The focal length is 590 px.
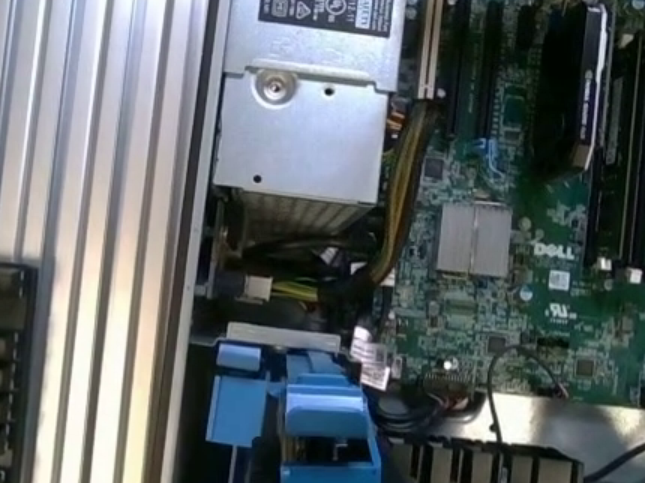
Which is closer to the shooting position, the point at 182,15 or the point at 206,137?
the point at 206,137

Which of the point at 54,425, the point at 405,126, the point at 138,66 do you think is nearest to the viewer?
the point at 405,126

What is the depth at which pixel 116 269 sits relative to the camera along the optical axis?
38.1 centimetres

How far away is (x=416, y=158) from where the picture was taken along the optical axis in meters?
0.298

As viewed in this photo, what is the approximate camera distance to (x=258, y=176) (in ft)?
0.737

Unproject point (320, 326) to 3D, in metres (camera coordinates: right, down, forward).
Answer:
(-0.002, 0.045, 0.315)

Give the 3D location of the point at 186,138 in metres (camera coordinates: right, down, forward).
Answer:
(-0.091, -0.068, 0.393)

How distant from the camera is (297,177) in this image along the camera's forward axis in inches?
8.90

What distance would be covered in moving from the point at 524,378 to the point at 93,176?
0.309 m

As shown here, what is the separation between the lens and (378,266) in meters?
0.302

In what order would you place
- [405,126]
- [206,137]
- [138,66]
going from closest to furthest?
[206,137] < [405,126] < [138,66]

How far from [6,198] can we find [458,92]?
0.301 metres

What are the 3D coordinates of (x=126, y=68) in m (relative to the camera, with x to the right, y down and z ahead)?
(-0.132, -0.116, 0.393)

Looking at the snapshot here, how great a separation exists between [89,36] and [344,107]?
0.247 m

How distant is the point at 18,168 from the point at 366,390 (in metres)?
0.270

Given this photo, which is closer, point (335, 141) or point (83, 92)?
point (335, 141)

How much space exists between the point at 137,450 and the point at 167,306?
0.318ft

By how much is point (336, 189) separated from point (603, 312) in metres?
0.247

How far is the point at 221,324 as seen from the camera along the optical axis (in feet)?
0.840

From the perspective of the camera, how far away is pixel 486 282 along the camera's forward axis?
1.253ft

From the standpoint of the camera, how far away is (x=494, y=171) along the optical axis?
0.388m

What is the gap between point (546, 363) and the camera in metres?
0.382
